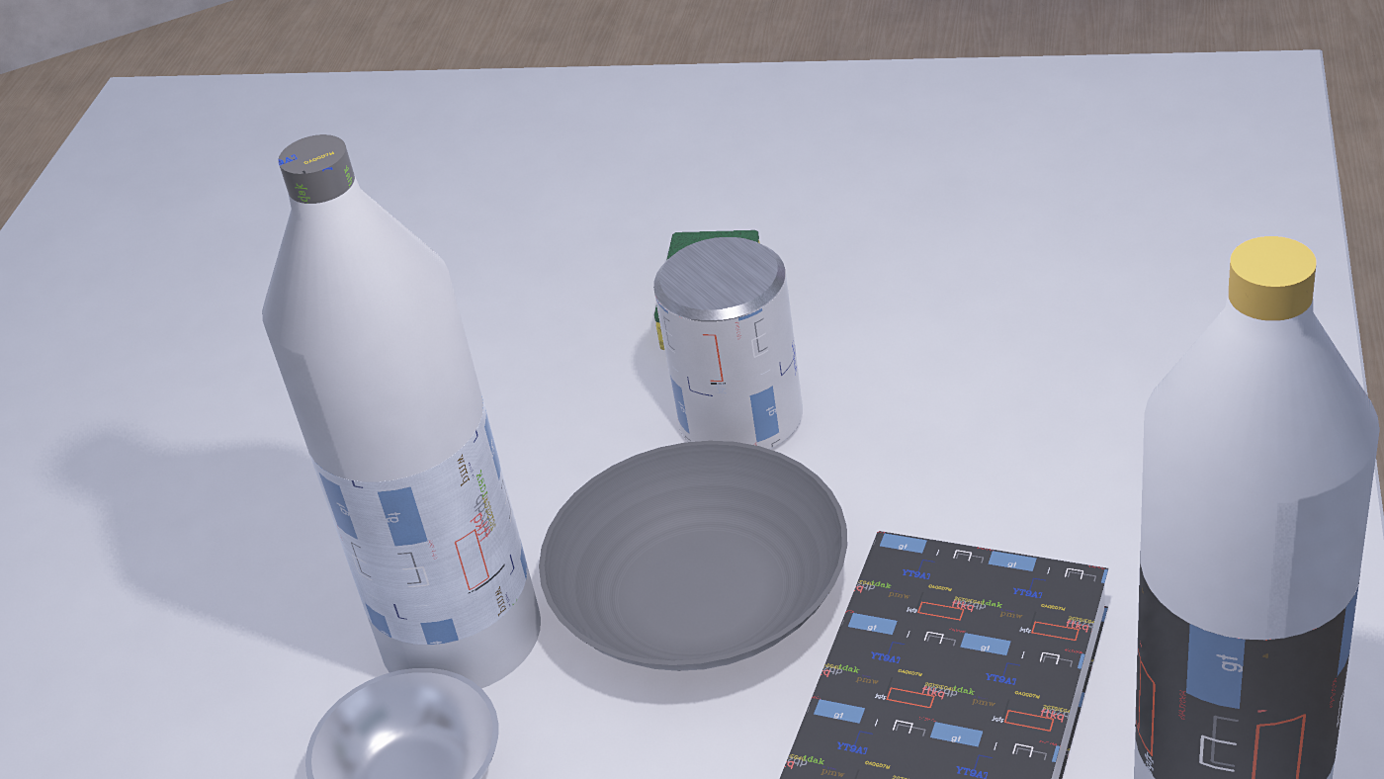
In the depth comparison of the bottle at 396,426 and the bowl at 693,555, the closer one is the bottle.
The distance from the camera to point 662,515 is 107.2 centimetres.
The distance from the camera to the can at 730,342 is 105.5 centimetres.
Comparing point 1353,724 and point 744,478, the smaller distance from the camera belongs to point 1353,724.
Along the camera's viewing axis, point 333,417 is 88.5 centimetres out.
Relative to the camera, point 327,245 sits at a depth of 84.7 centimetres.
Of point 794,279 and point 235,93, the one in front from the camera's view is point 794,279.
Taking depth into account, point 327,245 and the bowl at 693,555 are 30.6 centimetres apart.
